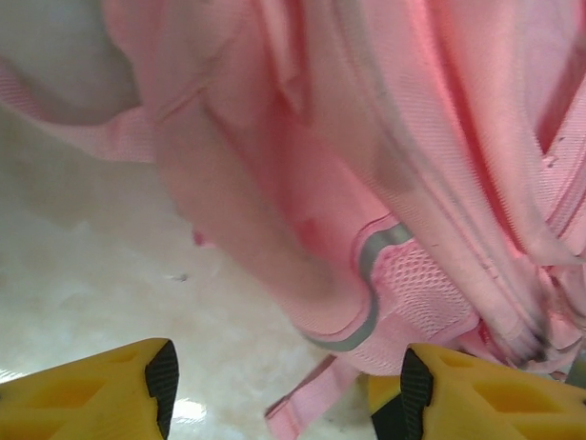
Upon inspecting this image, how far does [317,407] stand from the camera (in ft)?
0.72

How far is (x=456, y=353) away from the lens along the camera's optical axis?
3.27 inches

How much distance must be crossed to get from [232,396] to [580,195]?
0.17 m

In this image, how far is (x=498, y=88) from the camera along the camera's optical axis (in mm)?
109

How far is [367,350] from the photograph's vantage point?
150 millimetres

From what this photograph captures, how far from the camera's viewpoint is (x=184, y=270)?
0.534 ft

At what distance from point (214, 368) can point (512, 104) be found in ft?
0.53

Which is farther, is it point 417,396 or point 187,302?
point 187,302

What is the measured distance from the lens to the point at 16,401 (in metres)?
0.06

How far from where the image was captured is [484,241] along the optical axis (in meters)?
0.13

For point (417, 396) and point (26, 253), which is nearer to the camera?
point (417, 396)

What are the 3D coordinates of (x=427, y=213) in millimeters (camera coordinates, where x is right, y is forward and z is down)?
(41, 116, -2)

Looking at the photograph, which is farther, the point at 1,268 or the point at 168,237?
the point at 168,237

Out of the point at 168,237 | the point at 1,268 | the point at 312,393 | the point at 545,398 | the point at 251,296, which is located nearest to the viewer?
the point at 545,398

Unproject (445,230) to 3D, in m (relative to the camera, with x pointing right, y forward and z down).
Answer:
(0.049, 0.120, 0.004)

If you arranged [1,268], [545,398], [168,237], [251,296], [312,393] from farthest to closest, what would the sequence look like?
[312,393]
[251,296]
[168,237]
[1,268]
[545,398]

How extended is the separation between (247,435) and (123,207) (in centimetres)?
13.3

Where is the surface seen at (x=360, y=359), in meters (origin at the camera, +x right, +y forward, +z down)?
(0.027, 0.151, 0.056)

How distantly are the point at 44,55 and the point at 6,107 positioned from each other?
2.2cm

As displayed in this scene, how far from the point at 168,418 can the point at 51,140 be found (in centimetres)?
10.1

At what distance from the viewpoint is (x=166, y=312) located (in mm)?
159

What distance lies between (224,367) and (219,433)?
0.04 metres

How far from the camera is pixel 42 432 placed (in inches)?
2.29
